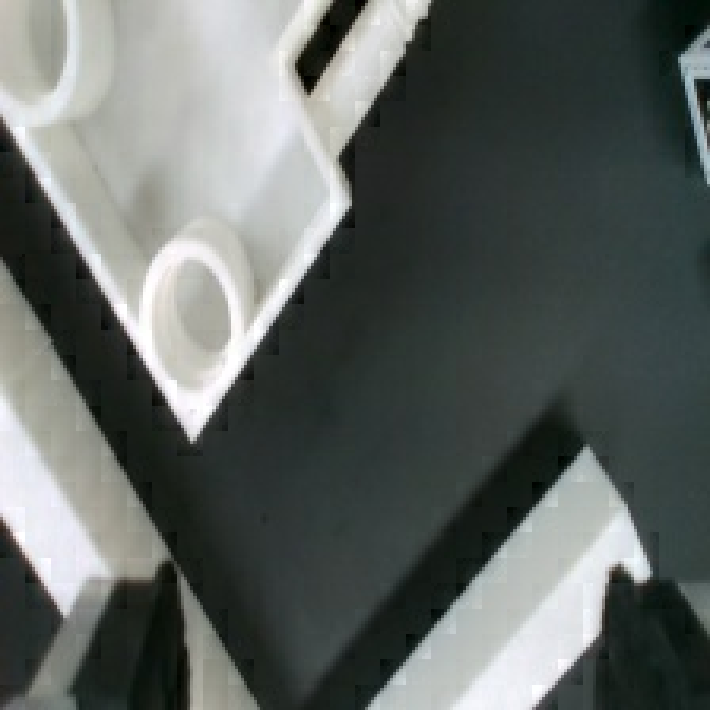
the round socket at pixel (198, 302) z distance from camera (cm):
19.0
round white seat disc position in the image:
no round white seat disc in this image
